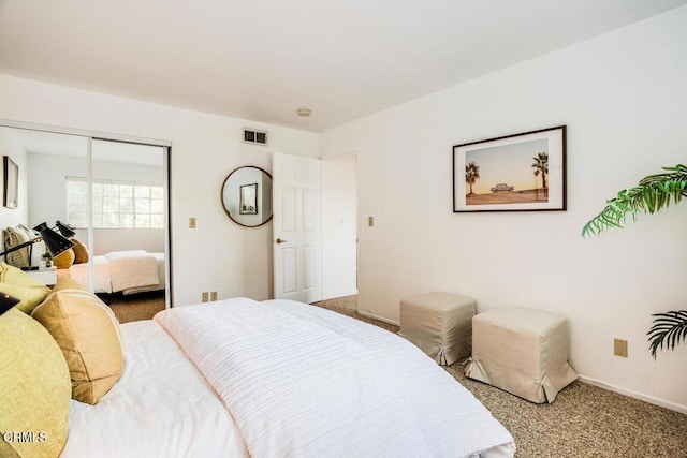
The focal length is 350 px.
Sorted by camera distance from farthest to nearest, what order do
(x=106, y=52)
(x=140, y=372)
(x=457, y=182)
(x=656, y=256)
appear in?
(x=457, y=182) > (x=106, y=52) > (x=656, y=256) > (x=140, y=372)

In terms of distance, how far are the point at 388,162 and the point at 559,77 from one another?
1.77 meters

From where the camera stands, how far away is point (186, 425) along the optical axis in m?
1.06

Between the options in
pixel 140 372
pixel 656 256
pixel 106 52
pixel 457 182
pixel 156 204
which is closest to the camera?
pixel 140 372

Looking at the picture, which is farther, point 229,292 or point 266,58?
point 229,292

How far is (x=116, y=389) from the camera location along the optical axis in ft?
4.03

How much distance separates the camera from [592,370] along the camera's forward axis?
8.00 feet

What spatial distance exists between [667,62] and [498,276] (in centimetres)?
176

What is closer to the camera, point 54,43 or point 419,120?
point 54,43

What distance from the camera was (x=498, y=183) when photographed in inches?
115

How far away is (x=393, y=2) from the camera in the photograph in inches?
79.0

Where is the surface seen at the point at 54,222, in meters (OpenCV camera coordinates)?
(-2.64, -0.06, 3.18)

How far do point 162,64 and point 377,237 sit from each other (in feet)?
8.67

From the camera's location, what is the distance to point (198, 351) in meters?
1.47

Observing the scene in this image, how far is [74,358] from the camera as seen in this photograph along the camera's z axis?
115cm

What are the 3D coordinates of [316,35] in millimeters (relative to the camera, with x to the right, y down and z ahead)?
(-184, -1302, 2348)

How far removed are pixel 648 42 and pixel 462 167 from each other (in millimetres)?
1432

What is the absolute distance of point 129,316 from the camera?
3871 millimetres

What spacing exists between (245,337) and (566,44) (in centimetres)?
284

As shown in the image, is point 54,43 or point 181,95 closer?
point 54,43

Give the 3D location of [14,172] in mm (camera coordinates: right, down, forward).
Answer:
(-2819, -488, 2986)

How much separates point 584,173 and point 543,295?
94 centimetres

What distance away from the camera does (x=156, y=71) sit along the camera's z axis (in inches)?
113
